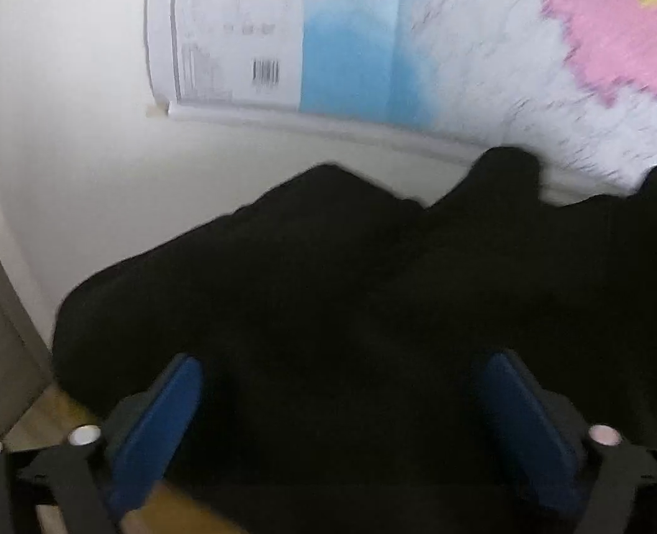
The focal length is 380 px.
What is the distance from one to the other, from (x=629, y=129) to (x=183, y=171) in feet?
1.367

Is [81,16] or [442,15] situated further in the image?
[81,16]

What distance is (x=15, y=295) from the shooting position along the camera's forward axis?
2.631 ft

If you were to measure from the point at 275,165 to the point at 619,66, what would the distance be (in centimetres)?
29.7

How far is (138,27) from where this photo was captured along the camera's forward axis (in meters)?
0.303

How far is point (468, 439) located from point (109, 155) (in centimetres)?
49.7

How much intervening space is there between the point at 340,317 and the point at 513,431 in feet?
0.238

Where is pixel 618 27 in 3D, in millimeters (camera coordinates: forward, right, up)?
(162, 194, 159)

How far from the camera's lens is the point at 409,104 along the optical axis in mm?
261

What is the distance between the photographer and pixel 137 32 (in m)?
0.306

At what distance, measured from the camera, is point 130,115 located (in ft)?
1.217

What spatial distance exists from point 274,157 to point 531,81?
22.5 cm

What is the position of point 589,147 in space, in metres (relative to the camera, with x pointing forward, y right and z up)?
(0.219, 0.188, 0.085)

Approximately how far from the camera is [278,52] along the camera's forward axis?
0.899 feet

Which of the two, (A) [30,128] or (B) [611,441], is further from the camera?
(A) [30,128]

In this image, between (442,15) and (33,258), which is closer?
(442,15)

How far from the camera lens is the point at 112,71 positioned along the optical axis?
346 millimetres

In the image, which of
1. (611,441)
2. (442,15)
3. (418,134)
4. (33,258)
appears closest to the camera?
(611,441)

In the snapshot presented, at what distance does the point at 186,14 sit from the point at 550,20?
304 mm

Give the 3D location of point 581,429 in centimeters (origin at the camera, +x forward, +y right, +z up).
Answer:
(6.7, 5.7, -3.8)

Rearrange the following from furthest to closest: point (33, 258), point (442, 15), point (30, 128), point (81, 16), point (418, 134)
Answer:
1. point (33, 258)
2. point (30, 128)
3. point (81, 16)
4. point (418, 134)
5. point (442, 15)

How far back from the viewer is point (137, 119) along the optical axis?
0.371 meters

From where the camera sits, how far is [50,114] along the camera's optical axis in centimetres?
43.2
